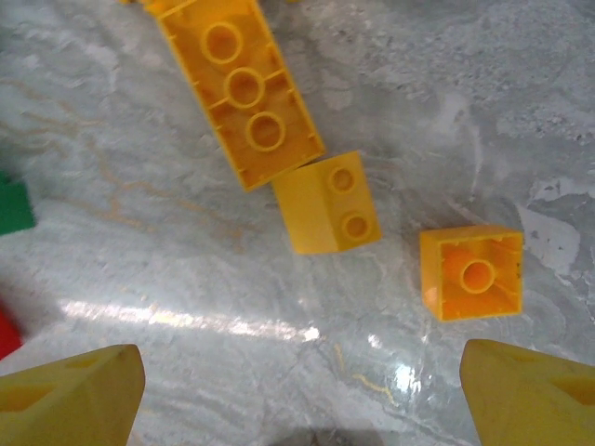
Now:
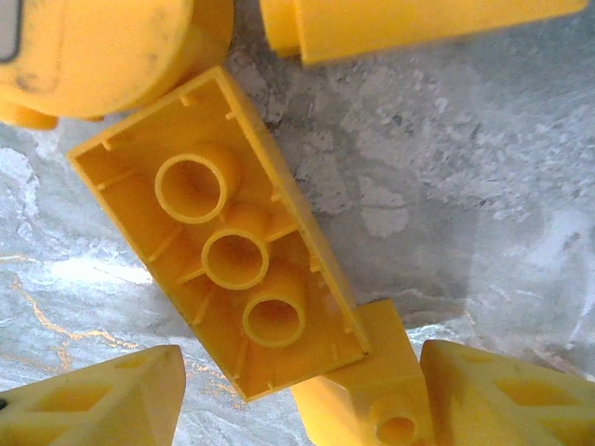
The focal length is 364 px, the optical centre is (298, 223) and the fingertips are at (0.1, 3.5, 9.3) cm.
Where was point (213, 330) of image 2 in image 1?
[229, 139]
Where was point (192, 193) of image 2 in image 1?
[221, 47]
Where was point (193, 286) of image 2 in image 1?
[217, 112]
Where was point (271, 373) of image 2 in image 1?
[263, 170]
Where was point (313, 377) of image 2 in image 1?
[289, 172]
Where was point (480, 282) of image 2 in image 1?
[403, 145]
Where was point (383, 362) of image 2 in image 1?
[334, 157]
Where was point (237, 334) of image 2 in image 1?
[242, 145]
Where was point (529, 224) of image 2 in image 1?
[430, 103]
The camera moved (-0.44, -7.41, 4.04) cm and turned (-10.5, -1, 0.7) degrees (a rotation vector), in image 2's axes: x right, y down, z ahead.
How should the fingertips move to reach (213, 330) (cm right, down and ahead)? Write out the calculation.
Same point in image 1: (229, 139)
Lens distortion: small
Corrected for the turn = (229, 139) rotated by (10.5, 1, -0.7) degrees = (230, 66)
Disparity in y = 66 - 330 = -264 px
Pixels from centre = 66 - 223 = -157 px
Depth = (focal length · move down - pixels from centre · move ahead) / disparity = (364 · (-7.41) - (-157) · 4.04) / (-264) = (-2697.24 - (-634.28)) / (-264) = -2062.96 / (-264) = 7.8 cm
Right of the camera = (x - centre x) · depth / focal length = (213 - 298) · 7.8 / 364 = -1.8 cm
Down from the camera = (y - centre y) · depth / focal length = (330 - 223) · 7.8 / 364 = 2.3 cm
From the fingertips = (right, down, depth) - fingertips = (-1.8, 2.3, 7.8) - (0.1, 3.5, 9.3) = (-1.9, -1.2, -1.5) cm
Between the fingers? maybe
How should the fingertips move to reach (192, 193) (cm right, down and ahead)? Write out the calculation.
Same point in image 1: (221, 47)
Lens distortion: small
Corrected for the turn = (221, 47) rotated by (10.5, 1, -0.7) degrees = (216, -42)
Disparity in y = -42 - 193 = -235 px
Pixels from centre = -42 - 223 = -265 px
Depth = (focal length · move down - pixels from centre · move ahead) / disparity = (364 · (-7.41) - (-265) · 4.04) / (-235) = (-2697.24 - (-1070.6)) / (-235) = -1626.64 / (-235) = 6.9 cm
Right of the camera = (x - centre x) · depth / focal length = (192 - 298) · 6.9 / 364 = -2.0 cm
Down from the camera = (y - centre y) · depth / focal length = (193 - 223) · 6.9 / 364 = -0.6 cm
From the fingertips = (right, down, depth) - fingertips = (-2.0, -0.6, 6.9) - (0.1, 3.5, 9.3) = (-2.1, -4.1, -2.4) cm
Between the fingers? no
